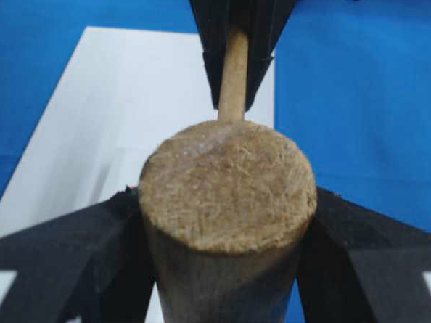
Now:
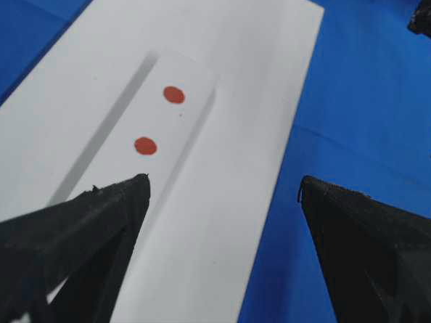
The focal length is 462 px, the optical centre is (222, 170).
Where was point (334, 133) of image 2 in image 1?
[323, 164]
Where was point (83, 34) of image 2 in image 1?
[36, 160]
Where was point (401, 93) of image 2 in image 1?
[383, 94]
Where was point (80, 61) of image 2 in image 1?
[39, 189]
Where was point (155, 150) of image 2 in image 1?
hidden
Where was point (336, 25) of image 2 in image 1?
[292, 50]
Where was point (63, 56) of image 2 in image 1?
[20, 190]
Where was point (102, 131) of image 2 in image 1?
hidden
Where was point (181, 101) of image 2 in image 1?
hidden
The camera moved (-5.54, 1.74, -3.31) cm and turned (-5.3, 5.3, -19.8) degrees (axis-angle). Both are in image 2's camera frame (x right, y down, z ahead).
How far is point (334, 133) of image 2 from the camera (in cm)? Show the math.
Same point in image 1: (323, 164)
Lens distortion: small
With the camera's turn undone = (323, 164) rotated by (5.3, -5.3, 19.8) degrees = (283, 149)
Disparity in x = 283 - 334 = -51 px
Pixels from centre = 283 - 222 = 61 px
Depth = (focal length * move right - pixels from centre * move ahead) / disparity = (462 * (-5.54) - 61 * (-3.31)) / (-51) = (-2559.48 - (-201.91)) / (-51) = -2357.57 / (-51) = 46.2 cm
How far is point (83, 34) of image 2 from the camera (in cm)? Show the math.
Same point in image 1: (36, 160)
Lens distortion: small
With the camera's turn undone = (36, 160) rotated by (5.3, -5.3, 19.8) degrees = (5, 43)
Disparity in x = 5 - 83 = -78 px
Pixels from centre = 5 - 222 = -217 px
Depth = (focal length * move right - pixels from centre * move ahead) / disparity = (462 * (-5.54) - (-217) * (-3.31)) / (-78) = (-2559.48 - 718.27) / (-78) = -3277.75 / (-78) = 42.0 cm
